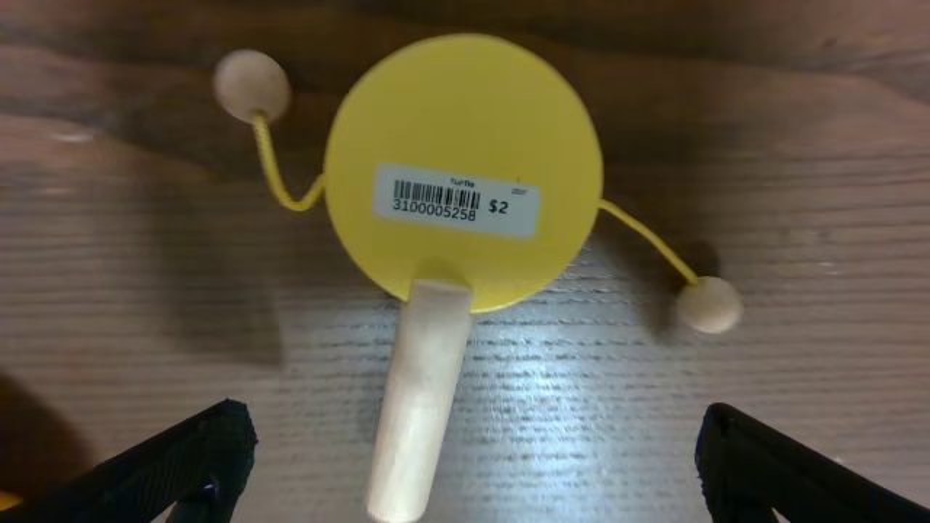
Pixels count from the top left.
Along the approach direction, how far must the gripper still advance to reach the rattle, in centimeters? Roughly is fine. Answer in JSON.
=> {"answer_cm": 1}
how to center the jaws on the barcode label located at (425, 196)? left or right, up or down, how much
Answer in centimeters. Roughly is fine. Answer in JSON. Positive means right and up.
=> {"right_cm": -1, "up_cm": 5}
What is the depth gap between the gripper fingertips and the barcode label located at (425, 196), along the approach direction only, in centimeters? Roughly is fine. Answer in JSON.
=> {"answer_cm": 1}
